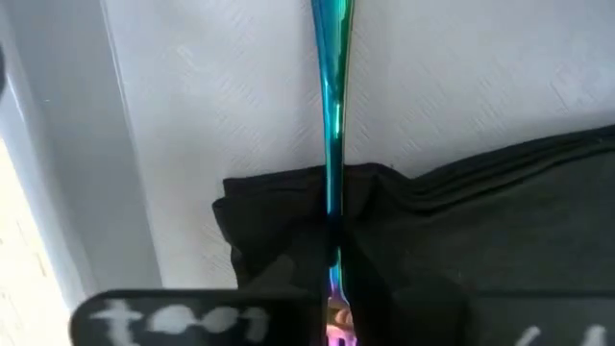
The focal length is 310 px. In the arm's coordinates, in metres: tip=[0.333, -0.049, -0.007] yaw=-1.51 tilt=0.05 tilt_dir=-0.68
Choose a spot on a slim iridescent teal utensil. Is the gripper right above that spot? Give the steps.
Slim iridescent teal utensil: at (332, 144)
Where the gripper would land: (336, 219)
Gap right in the image ~ -0.002 m
Gap up in the image ~ 0.029 m
Image right, in the arm's axes = (cos(yaw), sin(yaw)) = (cos(-1.51), sin(-1.51)) = (0.061, -0.998)
Image up, in the arm's axes = (-sin(yaw), cos(yaw)) = (0.998, 0.061)
Move = gap right * image right + gap up * image up = -0.002 * (0.061, -0.998) + 0.029 * (0.998, 0.061) = (0.029, 0.004) m
Target = tip + move = (0.333, -0.049) + (0.029, 0.004) = (0.362, -0.045) m
Distance to move = sqrt(0.029**2 + 0.004**2) = 0.029 m
Lined up (within 0.02 m)? 0.029 >= 0.02, so no
